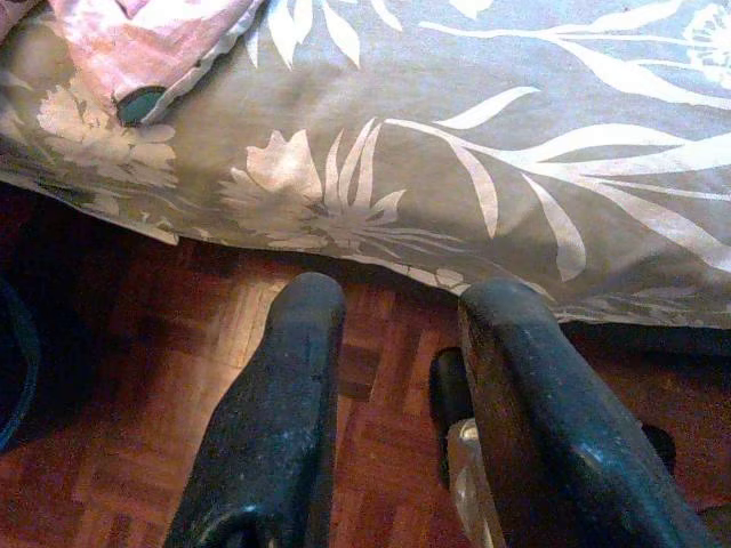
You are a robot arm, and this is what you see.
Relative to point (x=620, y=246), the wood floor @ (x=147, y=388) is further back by 425 millimetres.
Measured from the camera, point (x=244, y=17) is 251 millimetres away.
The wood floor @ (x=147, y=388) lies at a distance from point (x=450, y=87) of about 632 millimetres.
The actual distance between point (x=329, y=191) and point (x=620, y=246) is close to 170 millimetres.
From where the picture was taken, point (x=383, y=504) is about 627 millimetres away.
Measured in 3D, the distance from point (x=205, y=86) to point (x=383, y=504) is 570 millimetres.
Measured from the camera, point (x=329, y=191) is 278 millimetres away.
